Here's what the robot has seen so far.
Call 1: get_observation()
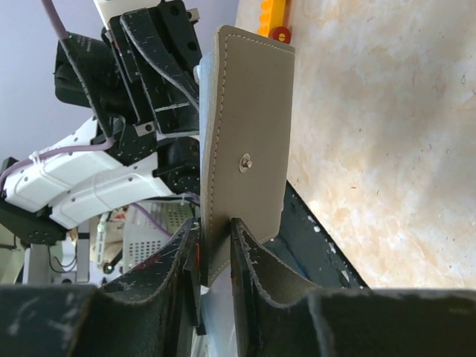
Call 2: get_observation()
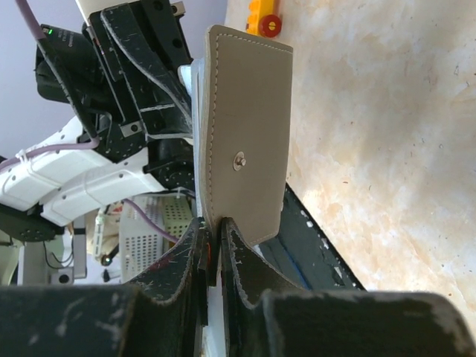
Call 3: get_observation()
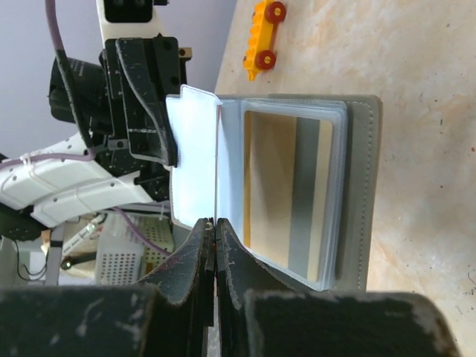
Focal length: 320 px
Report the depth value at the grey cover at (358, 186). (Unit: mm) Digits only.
142
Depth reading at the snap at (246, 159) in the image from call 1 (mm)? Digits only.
133
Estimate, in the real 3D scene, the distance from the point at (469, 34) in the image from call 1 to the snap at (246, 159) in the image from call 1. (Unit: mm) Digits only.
183
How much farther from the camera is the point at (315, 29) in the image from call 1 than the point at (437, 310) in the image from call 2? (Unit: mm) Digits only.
341
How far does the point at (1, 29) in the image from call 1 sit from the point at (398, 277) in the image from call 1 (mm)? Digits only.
747
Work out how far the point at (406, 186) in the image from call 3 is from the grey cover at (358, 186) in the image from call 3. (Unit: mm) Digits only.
124
